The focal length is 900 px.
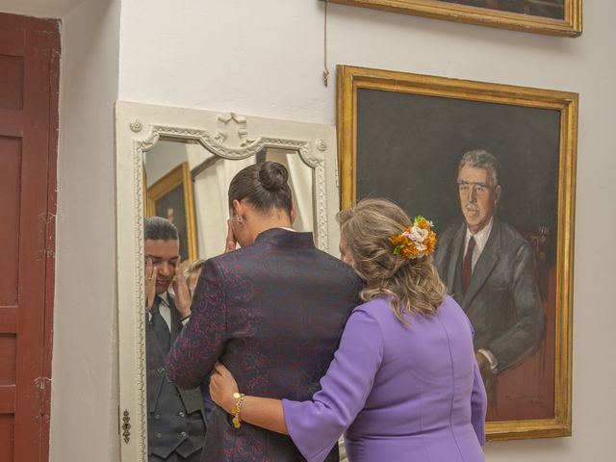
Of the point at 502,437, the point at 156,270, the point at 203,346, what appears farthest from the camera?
the point at 502,437

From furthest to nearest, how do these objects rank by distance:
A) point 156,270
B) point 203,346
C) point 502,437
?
point 502,437 → point 156,270 → point 203,346

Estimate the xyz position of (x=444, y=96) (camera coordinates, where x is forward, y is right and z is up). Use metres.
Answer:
(4.57, 0.69, 0.68)

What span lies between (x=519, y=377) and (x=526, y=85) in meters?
1.56

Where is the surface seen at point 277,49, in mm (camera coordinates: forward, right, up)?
(4199, -141, 846)

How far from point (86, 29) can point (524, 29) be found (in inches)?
88.6

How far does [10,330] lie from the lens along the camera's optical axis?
4195mm

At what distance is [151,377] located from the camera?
12.0 ft

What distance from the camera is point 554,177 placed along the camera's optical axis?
4.84m

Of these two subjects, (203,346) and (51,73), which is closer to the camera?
(203,346)

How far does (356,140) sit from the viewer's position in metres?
4.35

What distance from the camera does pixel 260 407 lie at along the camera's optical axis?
2.77m

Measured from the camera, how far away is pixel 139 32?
3844 mm

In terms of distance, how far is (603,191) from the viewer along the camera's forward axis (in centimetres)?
502

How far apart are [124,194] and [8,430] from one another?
134cm

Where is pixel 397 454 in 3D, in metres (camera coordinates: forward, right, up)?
(2.85, 0.28, -0.71)

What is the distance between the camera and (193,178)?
3.83 m

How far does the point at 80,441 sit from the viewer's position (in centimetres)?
400

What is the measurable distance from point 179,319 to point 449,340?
50.6 inches

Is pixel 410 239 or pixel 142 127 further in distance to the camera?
pixel 142 127

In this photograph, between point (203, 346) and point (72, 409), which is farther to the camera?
point (72, 409)

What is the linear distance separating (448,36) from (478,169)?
0.71m

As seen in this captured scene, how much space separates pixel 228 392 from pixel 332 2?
2.24m
